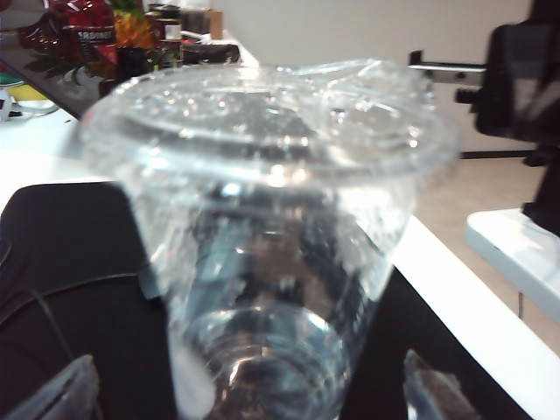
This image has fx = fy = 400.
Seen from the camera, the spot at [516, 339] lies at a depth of 24.4 cm.
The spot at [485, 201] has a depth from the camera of 220.5 cm.
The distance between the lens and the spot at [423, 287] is 28.0 cm.
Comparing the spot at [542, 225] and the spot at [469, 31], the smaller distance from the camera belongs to the spot at [542, 225].
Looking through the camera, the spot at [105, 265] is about 26.5 cm away.
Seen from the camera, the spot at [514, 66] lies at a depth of 20.5 cm.
